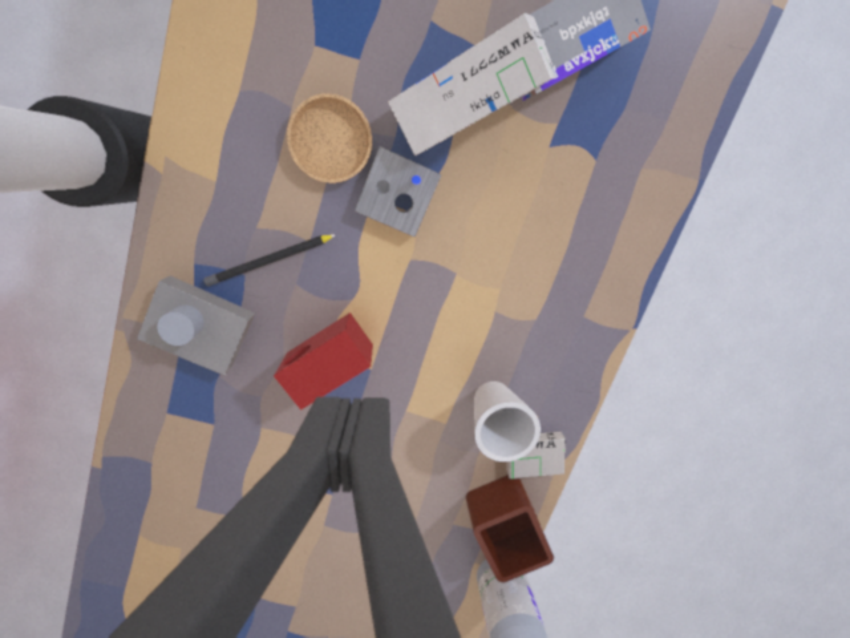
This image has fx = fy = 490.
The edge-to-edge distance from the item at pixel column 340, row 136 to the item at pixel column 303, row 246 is 0.048 m.
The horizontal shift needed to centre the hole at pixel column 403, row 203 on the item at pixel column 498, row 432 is 0.225 m.
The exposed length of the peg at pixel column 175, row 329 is 0.024 m.
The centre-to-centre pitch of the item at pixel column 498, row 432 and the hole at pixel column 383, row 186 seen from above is 0.246 m.
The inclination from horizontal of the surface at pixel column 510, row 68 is 25 deg.
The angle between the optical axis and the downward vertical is 17 deg.
